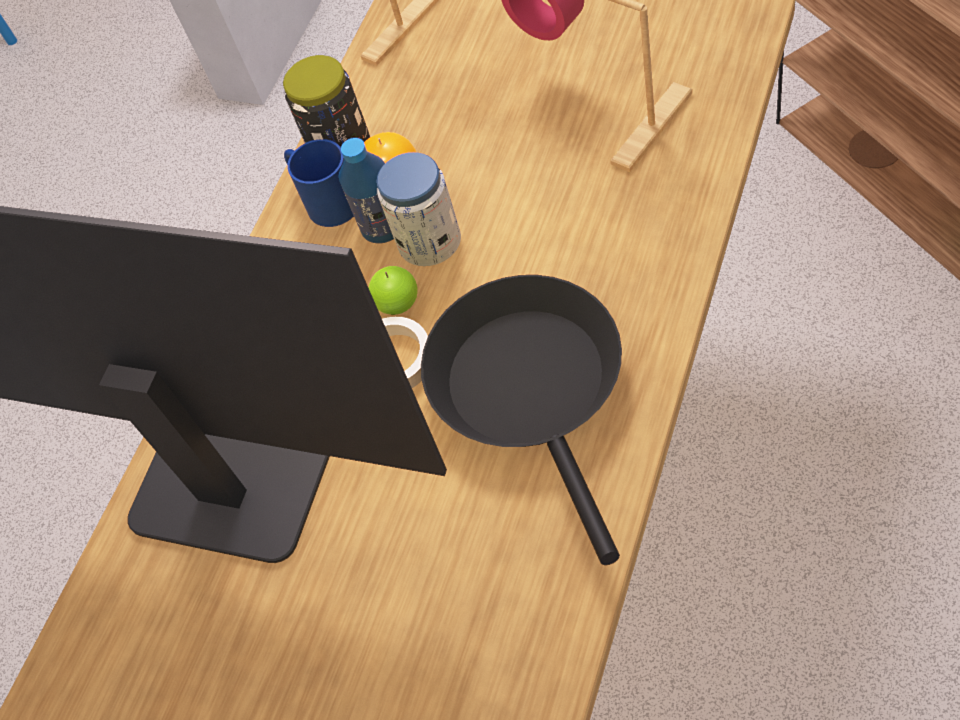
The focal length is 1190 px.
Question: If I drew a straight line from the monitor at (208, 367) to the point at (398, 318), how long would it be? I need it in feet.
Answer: 1.3

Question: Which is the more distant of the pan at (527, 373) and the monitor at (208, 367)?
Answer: pan

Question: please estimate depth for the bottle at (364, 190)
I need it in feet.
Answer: 4.9

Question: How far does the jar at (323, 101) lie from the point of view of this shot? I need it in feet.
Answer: 5.1

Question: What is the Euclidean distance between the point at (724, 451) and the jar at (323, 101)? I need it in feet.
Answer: 3.2

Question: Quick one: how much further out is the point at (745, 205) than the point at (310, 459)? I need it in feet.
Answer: 3.2

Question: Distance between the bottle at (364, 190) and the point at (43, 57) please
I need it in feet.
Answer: 6.2

